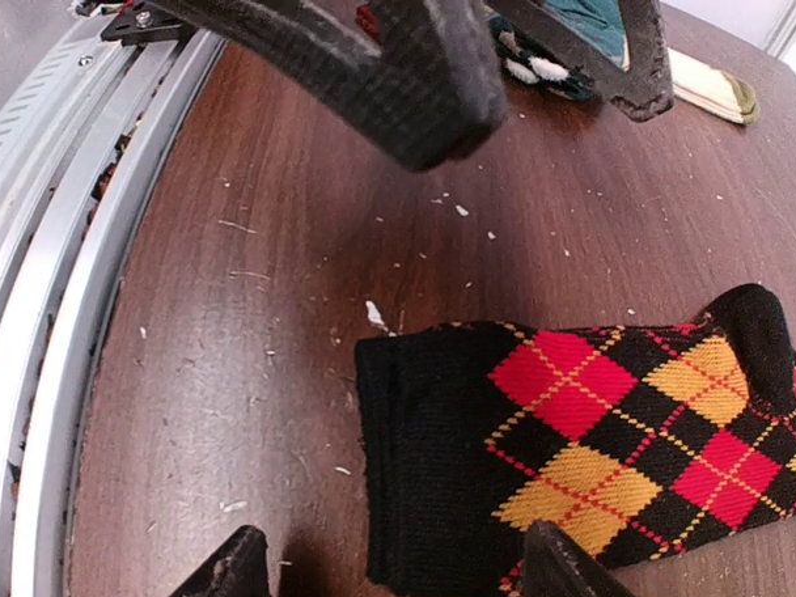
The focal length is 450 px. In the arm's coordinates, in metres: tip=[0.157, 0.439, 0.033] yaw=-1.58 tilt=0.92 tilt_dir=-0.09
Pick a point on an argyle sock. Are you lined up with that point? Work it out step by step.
Argyle sock: pixel (651, 439)
Where the gripper would land if lowered straight down: (394, 549)
Error right in the picture ≈ 0.084 m
Error up in the picture ≈ 0.026 m
Picture right, in the arm's axes = (cos(yaw), sin(yaw)) = (cos(-1.58), sin(-1.58)) = (-0.009, -1.000)
Picture up, in the arm's axes = (-sin(yaw), cos(yaw)) = (1.000, -0.009)
Move = error right * picture right + error up * picture up = 0.084 * (-0.009, -1.000) + 0.026 * (1.000, -0.009) = (0.025, -0.084) m
Target = tip + move = (0.157, 0.439) + (0.025, -0.084) = (0.182, 0.355) m
Distance to move = sqrt(0.025^2 + (-0.084)^2) = 0.088 m
Lined up (within 0.02 m)? 0.088 >= 0.02, so no
